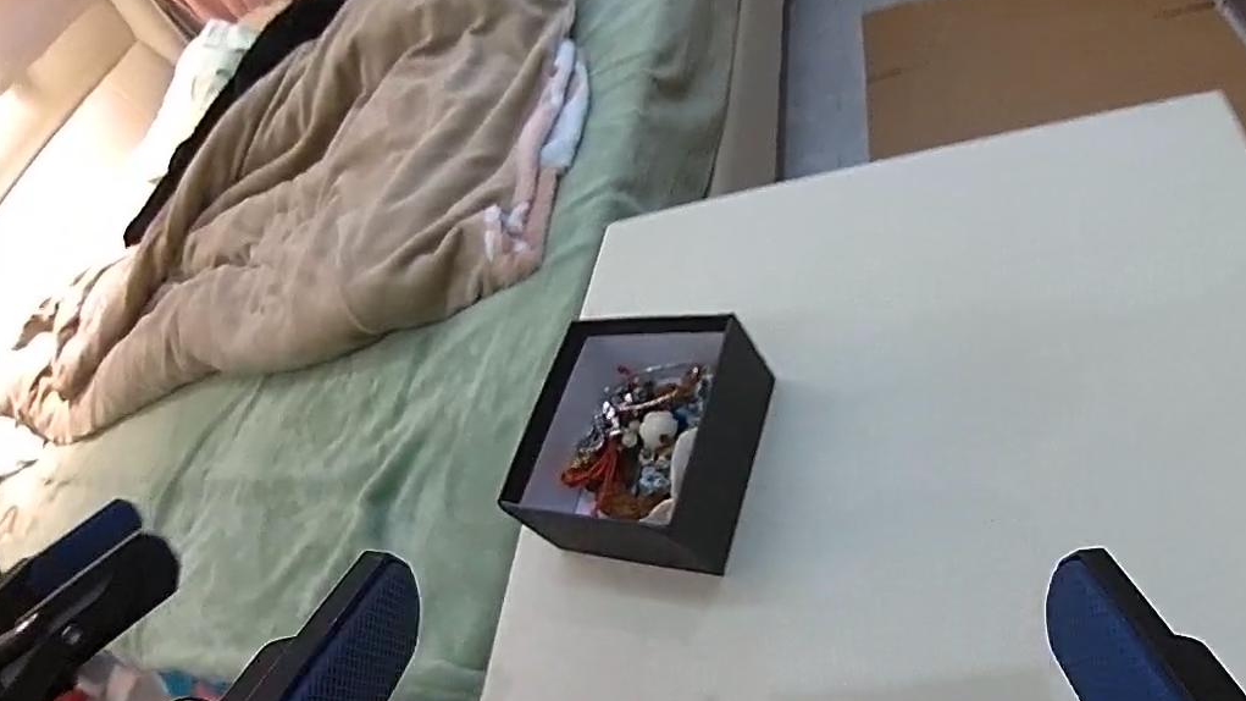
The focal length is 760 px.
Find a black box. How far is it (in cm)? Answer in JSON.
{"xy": [693, 541], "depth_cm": 33.1}
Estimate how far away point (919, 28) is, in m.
1.33
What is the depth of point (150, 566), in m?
0.15
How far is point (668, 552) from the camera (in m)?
0.34
